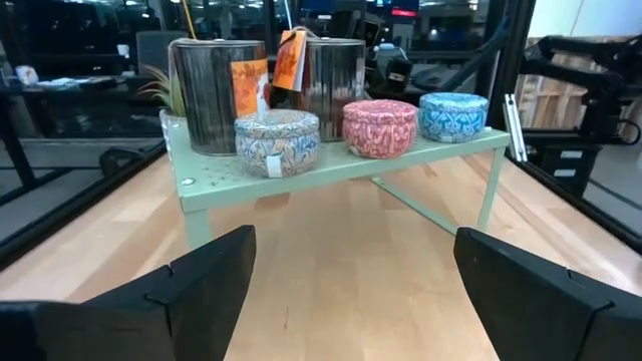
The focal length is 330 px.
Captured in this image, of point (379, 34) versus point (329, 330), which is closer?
point (329, 330)

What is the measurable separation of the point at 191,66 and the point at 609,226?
0.528 m

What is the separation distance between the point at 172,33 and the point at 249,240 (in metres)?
3.343

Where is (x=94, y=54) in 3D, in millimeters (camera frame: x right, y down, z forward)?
(-2152, -1215, 3018)

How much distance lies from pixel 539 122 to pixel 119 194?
3.679 metres

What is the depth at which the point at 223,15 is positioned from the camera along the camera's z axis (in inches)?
114.89

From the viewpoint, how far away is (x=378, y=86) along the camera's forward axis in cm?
54.6

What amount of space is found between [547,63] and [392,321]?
2.818ft

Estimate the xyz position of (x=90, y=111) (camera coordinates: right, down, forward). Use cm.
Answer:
(-238.0, -73.7, 328.3)

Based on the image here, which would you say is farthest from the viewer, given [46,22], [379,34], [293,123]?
[46,22]

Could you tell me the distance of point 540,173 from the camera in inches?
22.71

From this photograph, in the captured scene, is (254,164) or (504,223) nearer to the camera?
(254,164)

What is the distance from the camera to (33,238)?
383 mm

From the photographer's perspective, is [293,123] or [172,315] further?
[293,123]

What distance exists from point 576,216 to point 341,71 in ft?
1.318

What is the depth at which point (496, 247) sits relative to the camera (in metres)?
0.087

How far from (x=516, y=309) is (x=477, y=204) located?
44.3cm

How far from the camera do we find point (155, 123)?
3.236 meters

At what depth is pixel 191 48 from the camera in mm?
244

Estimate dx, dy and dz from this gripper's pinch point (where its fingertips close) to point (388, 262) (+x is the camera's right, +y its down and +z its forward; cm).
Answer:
(6.2, 6.8, 25.0)

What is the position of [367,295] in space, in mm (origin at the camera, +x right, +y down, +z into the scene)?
(42, 108, 315)

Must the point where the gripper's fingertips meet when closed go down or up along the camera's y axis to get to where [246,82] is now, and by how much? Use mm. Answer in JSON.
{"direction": "up", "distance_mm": 101}

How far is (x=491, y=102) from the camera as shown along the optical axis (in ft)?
2.325

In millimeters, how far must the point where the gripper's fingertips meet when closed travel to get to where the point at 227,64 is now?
197

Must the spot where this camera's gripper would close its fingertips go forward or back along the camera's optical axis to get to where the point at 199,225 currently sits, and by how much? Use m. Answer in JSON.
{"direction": "forward", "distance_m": 0.110}

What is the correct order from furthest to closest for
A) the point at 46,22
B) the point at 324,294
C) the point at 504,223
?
1. the point at 46,22
2. the point at 504,223
3. the point at 324,294

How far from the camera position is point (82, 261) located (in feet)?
1.176
